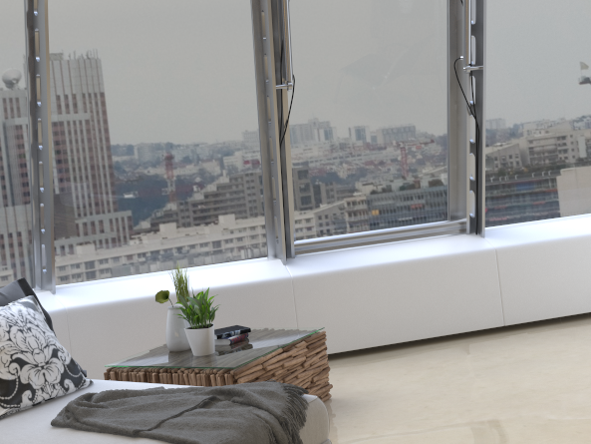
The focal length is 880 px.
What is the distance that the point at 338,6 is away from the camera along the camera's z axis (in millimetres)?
6225

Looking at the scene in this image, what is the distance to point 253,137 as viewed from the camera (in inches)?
251

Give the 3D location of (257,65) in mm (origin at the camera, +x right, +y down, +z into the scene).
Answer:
(-267, -1104, 6182)

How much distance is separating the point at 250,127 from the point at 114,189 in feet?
3.50

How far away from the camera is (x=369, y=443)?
4.38 meters

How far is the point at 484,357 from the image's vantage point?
5.87 metres

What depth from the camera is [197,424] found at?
10.9 ft

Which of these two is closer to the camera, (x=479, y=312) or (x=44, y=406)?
(x=44, y=406)

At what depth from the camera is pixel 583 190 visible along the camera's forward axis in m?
7.15

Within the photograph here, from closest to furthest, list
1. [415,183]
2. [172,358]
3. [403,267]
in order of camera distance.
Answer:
[172,358], [403,267], [415,183]

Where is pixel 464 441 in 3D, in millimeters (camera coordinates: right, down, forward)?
(802, 1035, 4248)

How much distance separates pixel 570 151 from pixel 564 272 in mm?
1030

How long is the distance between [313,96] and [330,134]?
0.32 metres

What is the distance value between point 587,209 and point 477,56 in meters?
1.75

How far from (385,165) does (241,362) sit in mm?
2603

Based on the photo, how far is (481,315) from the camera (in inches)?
256

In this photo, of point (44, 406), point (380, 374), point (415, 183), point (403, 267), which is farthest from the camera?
point (415, 183)

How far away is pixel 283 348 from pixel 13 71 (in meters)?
2.63

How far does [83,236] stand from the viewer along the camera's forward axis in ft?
20.8

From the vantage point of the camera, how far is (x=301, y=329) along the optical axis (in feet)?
17.4

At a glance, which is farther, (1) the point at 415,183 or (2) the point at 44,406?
(1) the point at 415,183

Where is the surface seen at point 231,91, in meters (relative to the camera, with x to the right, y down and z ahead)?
(-0.45, -0.93, 6.24)

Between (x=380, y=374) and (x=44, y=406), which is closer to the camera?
(x=44, y=406)
